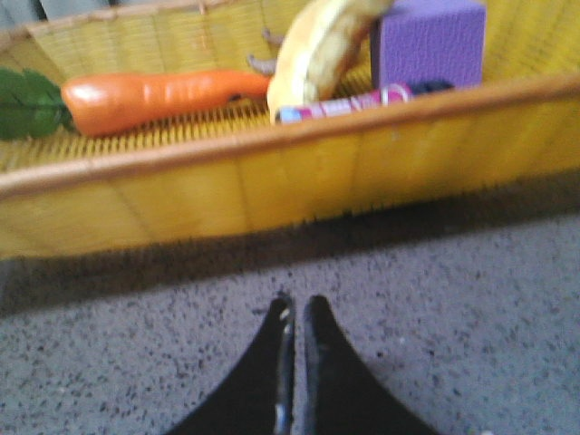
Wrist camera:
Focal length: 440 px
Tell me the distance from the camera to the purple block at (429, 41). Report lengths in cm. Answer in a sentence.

The camera sees the purple block at (429, 41) at a depth of 27.7 cm.

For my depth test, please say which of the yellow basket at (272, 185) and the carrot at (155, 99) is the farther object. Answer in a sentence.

Comparing the yellow basket at (272, 185) with the carrot at (155, 99), the object at greater depth is the carrot.

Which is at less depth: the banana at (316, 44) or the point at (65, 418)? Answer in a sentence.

Between the banana at (316, 44) and the point at (65, 418), the one more in the foreground is the point at (65, 418).

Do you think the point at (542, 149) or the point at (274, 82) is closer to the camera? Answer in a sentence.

Of the point at (542, 149) and the point at (274, 82), the lower depth value goes to the point at (542, 149).

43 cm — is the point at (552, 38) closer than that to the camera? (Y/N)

Y

